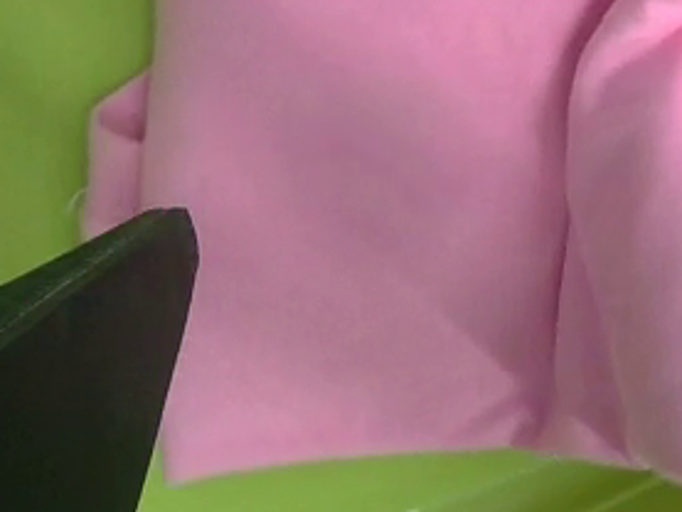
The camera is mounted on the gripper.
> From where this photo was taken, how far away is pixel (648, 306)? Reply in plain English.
Estimated at 18.8 centimeters.
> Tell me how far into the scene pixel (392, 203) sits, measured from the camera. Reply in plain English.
I'd say 21.4 centimeters.
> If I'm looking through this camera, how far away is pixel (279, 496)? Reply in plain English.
It's 25.8 centimeters away.
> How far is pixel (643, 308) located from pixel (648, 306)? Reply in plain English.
Estimated: 0.2 centimeters.
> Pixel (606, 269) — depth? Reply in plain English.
About 20.2 centimeters.
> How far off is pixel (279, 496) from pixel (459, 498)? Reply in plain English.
approx 4.8 centimeters
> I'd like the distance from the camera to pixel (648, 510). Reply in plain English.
Estimated at 25.0 centimeters.
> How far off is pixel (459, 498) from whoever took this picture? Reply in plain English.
Depth: 26.7 centimeters.
